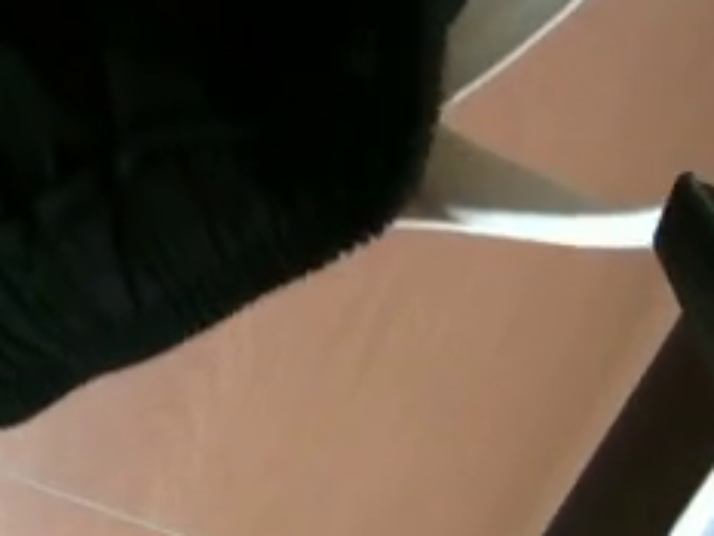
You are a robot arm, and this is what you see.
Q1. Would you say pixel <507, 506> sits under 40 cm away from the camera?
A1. No.

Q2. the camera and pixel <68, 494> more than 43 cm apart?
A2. Yes.

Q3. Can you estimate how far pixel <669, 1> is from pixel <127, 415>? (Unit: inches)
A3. 15.8

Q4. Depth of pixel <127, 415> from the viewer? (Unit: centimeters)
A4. 57.8

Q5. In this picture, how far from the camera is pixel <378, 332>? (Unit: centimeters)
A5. 61.5

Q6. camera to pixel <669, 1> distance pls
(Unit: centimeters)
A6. 60.9

